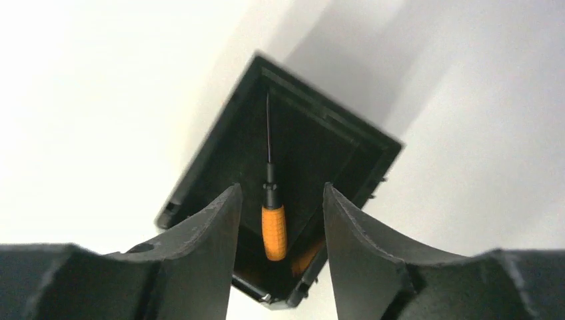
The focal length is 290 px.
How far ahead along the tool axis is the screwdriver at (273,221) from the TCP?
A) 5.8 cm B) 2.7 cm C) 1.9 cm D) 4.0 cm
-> D
